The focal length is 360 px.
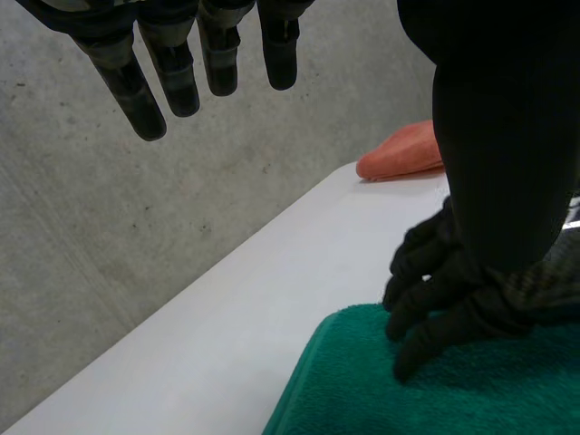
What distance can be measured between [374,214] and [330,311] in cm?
22.6

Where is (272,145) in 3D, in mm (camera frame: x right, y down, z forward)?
(-44, -178, 844)

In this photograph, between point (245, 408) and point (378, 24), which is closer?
point (245, 408)

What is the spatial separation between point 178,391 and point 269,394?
13.1cm

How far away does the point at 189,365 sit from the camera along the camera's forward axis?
42.5 cm

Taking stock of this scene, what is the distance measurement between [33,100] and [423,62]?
122.1 cm

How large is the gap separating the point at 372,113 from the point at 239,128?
486mm

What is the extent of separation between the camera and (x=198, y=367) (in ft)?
1.354

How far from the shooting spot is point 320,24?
965 mm

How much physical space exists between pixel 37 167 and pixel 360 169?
0.562 metres

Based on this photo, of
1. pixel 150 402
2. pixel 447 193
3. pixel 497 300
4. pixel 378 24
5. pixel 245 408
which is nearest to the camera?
pixel 497 300

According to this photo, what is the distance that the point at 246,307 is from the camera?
0.489 metres

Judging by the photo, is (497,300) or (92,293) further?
(92,293)

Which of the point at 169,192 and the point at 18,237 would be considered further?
the point at 169,192

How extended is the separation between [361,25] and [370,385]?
1.109m

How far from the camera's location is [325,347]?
270mm

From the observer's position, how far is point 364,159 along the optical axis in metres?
0.709

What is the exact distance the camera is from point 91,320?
588mm

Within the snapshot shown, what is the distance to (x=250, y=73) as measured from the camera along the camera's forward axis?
814 millimetres

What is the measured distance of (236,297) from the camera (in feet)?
1.754

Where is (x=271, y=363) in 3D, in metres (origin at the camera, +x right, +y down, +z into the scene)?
(-0.020, 0.144, 0.357)

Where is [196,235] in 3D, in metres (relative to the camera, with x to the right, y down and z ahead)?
(-0.189, 0.029, 0.712)

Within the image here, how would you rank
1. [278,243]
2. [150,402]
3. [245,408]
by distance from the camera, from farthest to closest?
[278,243] > [150,402] > [245,408]
